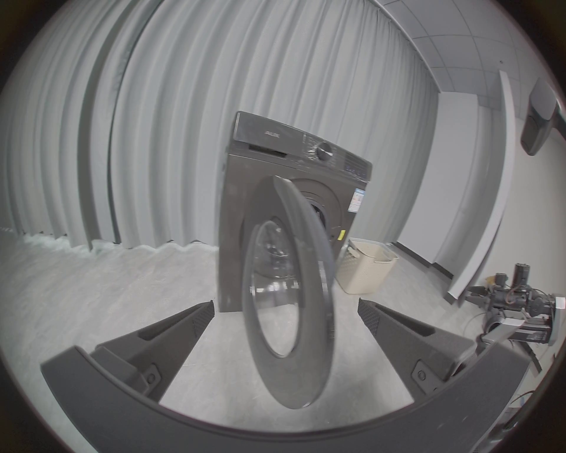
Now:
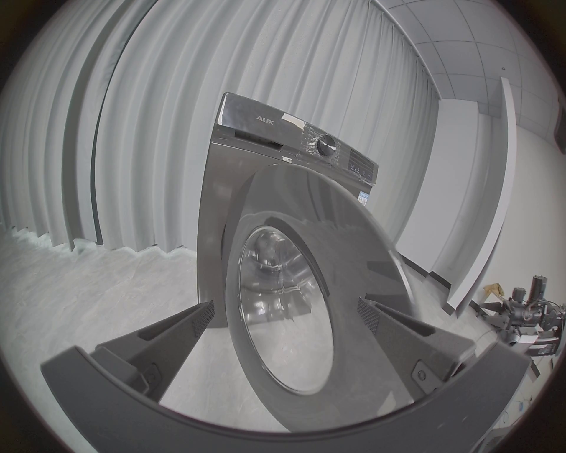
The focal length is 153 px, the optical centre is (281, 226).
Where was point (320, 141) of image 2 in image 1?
[318, 148]
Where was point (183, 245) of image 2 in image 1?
[197, 239]
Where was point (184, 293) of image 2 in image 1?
[202, 284]
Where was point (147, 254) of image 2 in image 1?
[164, 250]
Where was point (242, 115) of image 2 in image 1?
[253, 131]
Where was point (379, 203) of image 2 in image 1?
[382, 195]
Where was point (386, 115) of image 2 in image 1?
[385, 110]
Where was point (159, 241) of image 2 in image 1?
[175, 237]
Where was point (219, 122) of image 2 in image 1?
[235, 138]
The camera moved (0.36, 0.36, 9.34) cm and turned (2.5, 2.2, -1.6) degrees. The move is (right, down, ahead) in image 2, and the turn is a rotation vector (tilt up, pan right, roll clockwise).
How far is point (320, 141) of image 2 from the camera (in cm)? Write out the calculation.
In image 1: (318, 148)
Lens distortion: too large to triangulate
Estimated depth ≈ 39.0 cm
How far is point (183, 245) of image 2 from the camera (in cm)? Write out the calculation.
In image 1: (197, 239)
Lens distortion: too large to triangulate
Estimated depth ≈ 94.9 cm
